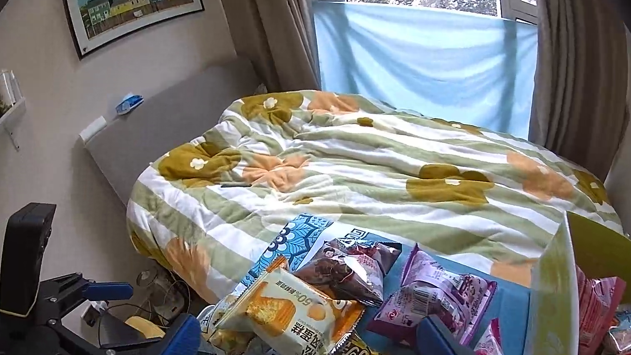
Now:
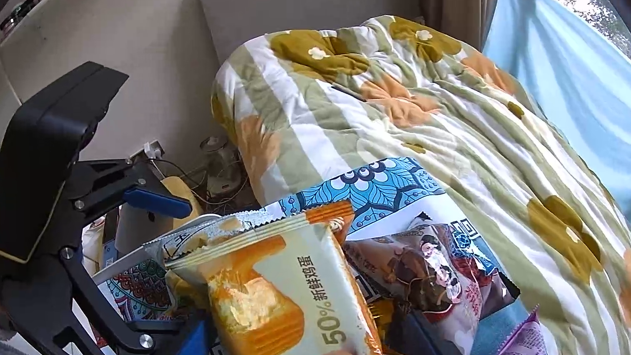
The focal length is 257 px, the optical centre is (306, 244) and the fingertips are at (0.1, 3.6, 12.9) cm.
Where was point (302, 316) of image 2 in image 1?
[291, 301]
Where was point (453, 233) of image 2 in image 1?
[342, 240]
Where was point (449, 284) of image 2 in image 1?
[346, 261]
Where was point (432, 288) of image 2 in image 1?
[340, 267]
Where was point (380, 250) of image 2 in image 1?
[308, 268]
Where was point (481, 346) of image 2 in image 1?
[395, 281]
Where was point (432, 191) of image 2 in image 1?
[325, 225]
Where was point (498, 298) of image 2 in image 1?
[389, 255]
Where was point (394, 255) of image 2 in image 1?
[315, 265]
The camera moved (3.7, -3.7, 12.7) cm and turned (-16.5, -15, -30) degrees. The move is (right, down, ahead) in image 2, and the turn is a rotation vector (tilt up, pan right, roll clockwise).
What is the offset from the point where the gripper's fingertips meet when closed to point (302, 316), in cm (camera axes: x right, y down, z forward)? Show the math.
In image 1: (291, 301)
Lens distortion: small
Corrected for the turn = (291, 301) rotated by (16.5, 15, 30) degrees = (349, 232)
Parallax in y = 232 - 316 = -84 px
Pixels from centre = 232 - 244 = -12 px
Depth = (focal length × move down - pixels from centre × move ahead) / parallax = (257 × (-3.7) - (-12) × 12.7) / (-84) = (-950.9 - (-152.4)) / (-84) = -798.5 / (-84) = 9.5 cm
Right of the camera = (x - centre x) × depth / focal length = (302 - 306) × 9.5 / 257 = -0.1 cm
Down from the camera = (y - centre y) × depth / focal length = (316 - 244) × 9.5 / 257 = 2.7 cm
From the fingertips = (right, down, depth) - fingertips = (-0.1, 2.7, 9.5) - (0.1, 3.6, 12.9) = (-0.2, -0.9, -3.4) cm
Would closing now pinch that exact spot? maybe
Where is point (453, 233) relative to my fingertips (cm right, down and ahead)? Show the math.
In image 1: (342, 240)
Lens distortion: noticeable, but triangulation still works here
Corrected for the turn = (342, 240) rotated by (16.5, 15, 30) degrees = (432, 204)
Parallax in y = 204 - 233 = -29 px
Pixels from centre = 204 - 244 = -40 px
Depth = (focal length × move down - pixels from centre × move ahead) / parallax = (257 × (-3.7) - (-40) × 12.7) / (-29) = (-950.9 - (-508)) / (-29) = -442.9 / (-29) = 15.3 cm
Right of the camera ≈ 9.9 cm
Down from the camera ≈ -0.8 cm
From the fingertips = (right, down, depth) - fingertips = (9.9, -0.8, 15.3) - (0.1, 3.6, 12.9) = (9.8, -4.4, 2.4) cm
Would closing now pinch that exact spot? no
